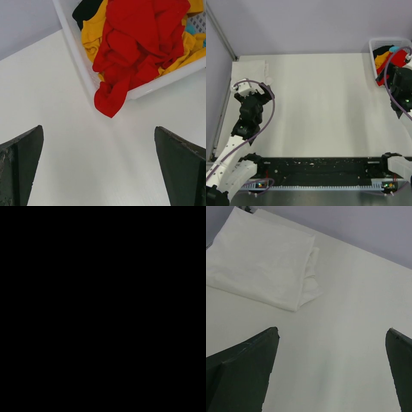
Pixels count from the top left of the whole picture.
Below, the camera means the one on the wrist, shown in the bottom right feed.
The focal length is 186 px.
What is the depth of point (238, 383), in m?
0.088
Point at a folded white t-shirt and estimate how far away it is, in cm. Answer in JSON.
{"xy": [259, 266], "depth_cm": 41.4}
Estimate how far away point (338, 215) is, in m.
0.533
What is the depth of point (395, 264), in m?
0.598
